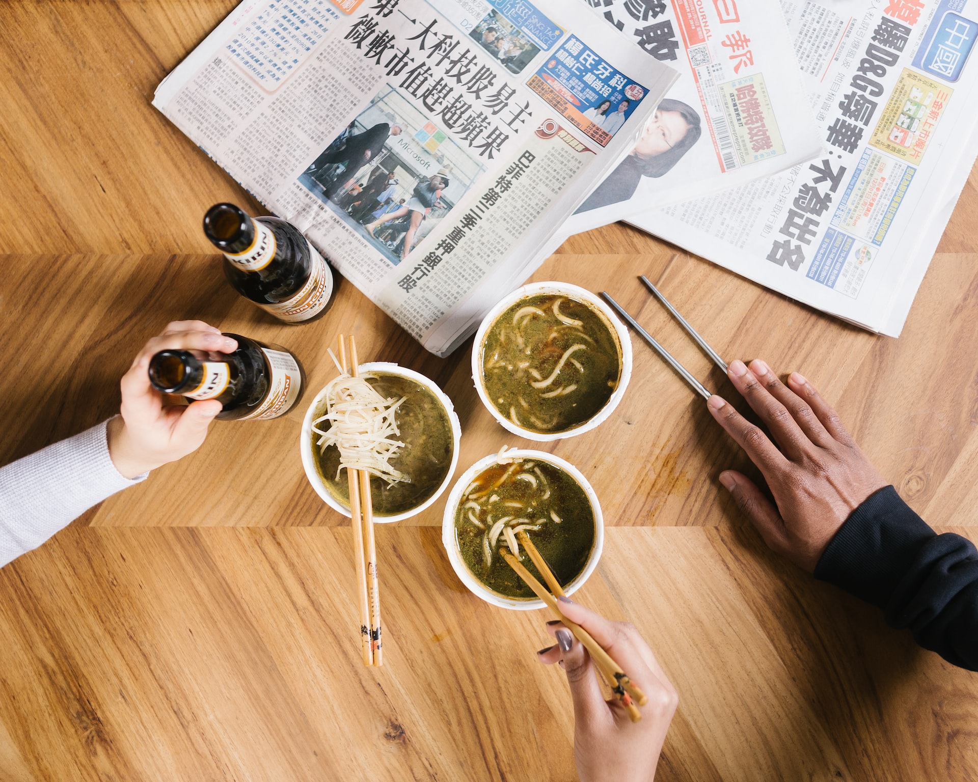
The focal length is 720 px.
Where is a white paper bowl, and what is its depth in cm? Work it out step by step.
Pixel: (321, 411)
Edge pixels: (305, 471), (454, 409)
Size in the image = sqrt((454 - 305)^2 + (471 - 409)^2) = 161 px
True size ≈ 11.2 cm
Depth = focal length * true size / size in the image = 720 * 11.2 / 161 = 50.1 cm
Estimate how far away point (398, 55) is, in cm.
55.9
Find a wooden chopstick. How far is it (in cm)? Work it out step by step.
Pixel: (357, 546)
Edge pixels: (342, 337), (369, 663)
Size in the image = sqrt((369 - 342)^2 + (663 - 337)^2) = 327 px
True size ≈ 21.4 cm
Depth = focal length * true size / size in the image = 720 * 21.4 / 327 = 47.1 cm
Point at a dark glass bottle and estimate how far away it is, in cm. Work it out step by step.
Pixel: (234, 378)
Edge pixels: (150, 369), (304, 385)
Size in the image = sqrt((304 - 150)^2 + (385 - 369)^2) = 155 px
True size ≈ 10.5 cm
Depth = focal length * true size / size in the image = 720 * 10.5 / 155 = 48.8 cm
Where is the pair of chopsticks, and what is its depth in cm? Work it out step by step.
Pixel: (363, 539)
Edge pixels: (351, 334), (375, 663)
Size in the image = sqrt((375 - 351)^2 + (663 - 334)^2) = 330 px
True size ≈ 21.8 cm
Depth = focal length * true size / size in the image = 720 * 21.8 / 330 = 47.6 cm
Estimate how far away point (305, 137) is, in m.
0.560
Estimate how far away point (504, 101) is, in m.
0.556
